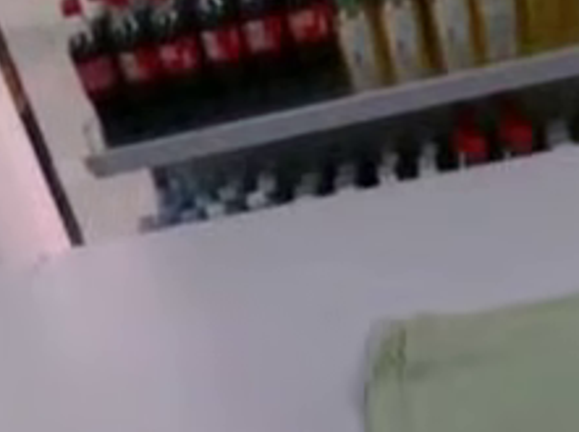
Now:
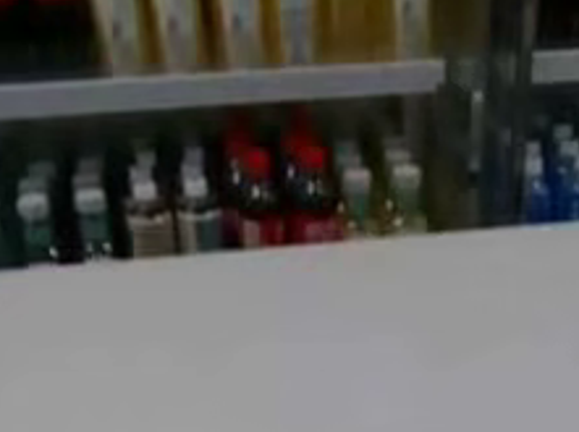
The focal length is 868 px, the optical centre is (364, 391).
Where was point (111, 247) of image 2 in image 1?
hidden
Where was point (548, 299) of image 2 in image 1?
out of view
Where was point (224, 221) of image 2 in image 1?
hidden
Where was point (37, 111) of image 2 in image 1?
[304, 129]
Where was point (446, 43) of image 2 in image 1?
out of view
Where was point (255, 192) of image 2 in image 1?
hidden
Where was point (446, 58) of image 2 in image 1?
out of view
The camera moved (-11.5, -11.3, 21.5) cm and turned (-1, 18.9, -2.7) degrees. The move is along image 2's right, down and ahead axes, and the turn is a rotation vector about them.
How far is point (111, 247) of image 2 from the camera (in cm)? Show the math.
Same point in image 1: hidden, so can't triangulate
Estimated depth ~ 116.7 cm
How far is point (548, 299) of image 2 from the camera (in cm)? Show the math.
Same point in image 1: out of view, so can't triangulate
Estimated depth ~ 41.3 cm
